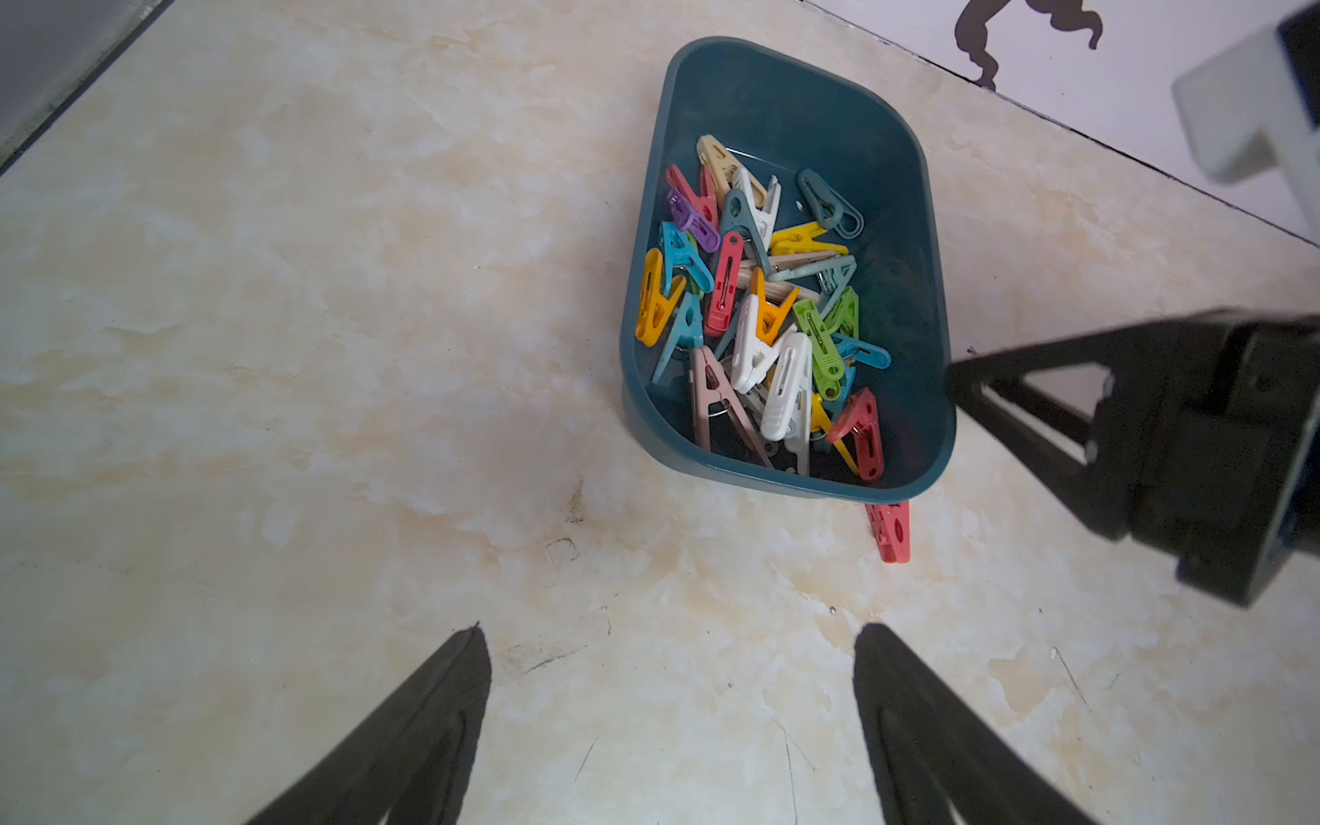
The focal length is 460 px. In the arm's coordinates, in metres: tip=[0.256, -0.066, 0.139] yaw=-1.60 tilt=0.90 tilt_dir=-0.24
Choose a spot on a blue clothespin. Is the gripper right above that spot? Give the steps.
Blue clothespin: pixel (685, 333)
Spot straight below the gripper: (594, 632)
Error right in the picture ≈ 0.040 m
Error up in the picture ≈ 0.139 m
Picture right, in the arm's axes = (cos(yaw), sin(yaw)) = (cos(-1.60), sin(-1.60)) = (-0.029, -1.000)
Picture up, in the arm's axes = (-sin(yaw), cos(yaw)) = (1.000, -0.029)
Move = error right × picture right + error up × picture up = 0.040 × (-0.029, -1.000) + 0.139 × (1.000, -0.029) = (0.138, -0.044) m
New position = tip + move = (0.256, -0.066) + (0.138, -0.044) = (0.394, -0.110) m
Distance to move = √(0.138² + (-0.044)²) = 0.145 m
Lined up (within 0.02 m)? 0.145 ≥ 0.02, so no
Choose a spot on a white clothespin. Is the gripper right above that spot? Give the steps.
White clothespin: pixel (767, 213)
Spot straight below the gripper: (594, 632)
Error right in the picture ≈ 0.097 m
Error up in the picture ≈ 0.228 m
Picture right, in the arm's axes = (cos(yaw), sin(yaw)) = (cos(-1.60), sin(-1.60)) = (-0.029, -1.000)
Picture up, in the arm's axes = (-sin(yaw), cos(yaw)) = (1.000, -0.029)
Move = error right × picture right + error up × picture up = 0.097 × (-0.029, -1.000) + 0.228 × (1.000, -0.029) = (0.225, -0.104) m
New position = tip + move = (0.256, -0.066) + (0.225, -0.104) = (0.481, -0.170) m
Distance to move = √(0.225² + (-0.104)²) = 0.248 m
Lined up (within 0.02 m)? 0.248 ≥ 0.02, so no
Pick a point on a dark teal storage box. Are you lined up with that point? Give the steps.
Dark teal storage box: pixel (790, 115)
Spot straight below the gripper: (594, 632)
Error right in the picture ≈ 0.110 m
Error up in the picture ≈ 0.288 m
Picture right, in the arm's axes = (cos(yaw), sin(yaw)) = (cos(-1.60), sin(-1.60)) = (-0.029, -1.000)
Picture up, in the arm's axes = (-sin(yaw), cos(yaw)) = (1.000, -0.029)
Move = error right × picture right + error up × picture up = 0.110 × (-0.029, -1.000) + 0.288 × (1.000, -0.029) = (0.285, -0.118) m
New position = tip + move = (0.256, -0.066) + (0.285, -0.118) = (0.541, -0.184) m
Distance to move = √(0.285² + (-0.118)²) = 0.308 m
Lined up (within 0.02 m)? 0.308 ≥ 0.02, so no
